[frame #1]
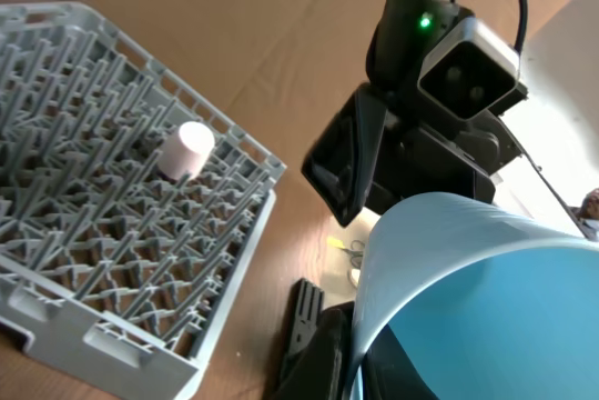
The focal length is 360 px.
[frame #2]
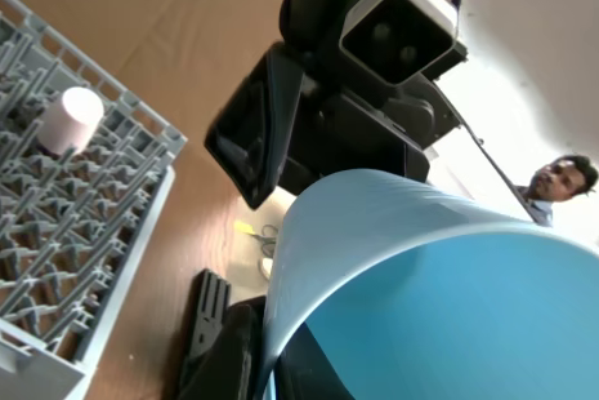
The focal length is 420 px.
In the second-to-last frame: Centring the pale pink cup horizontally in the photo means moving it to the right.
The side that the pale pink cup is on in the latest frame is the left.
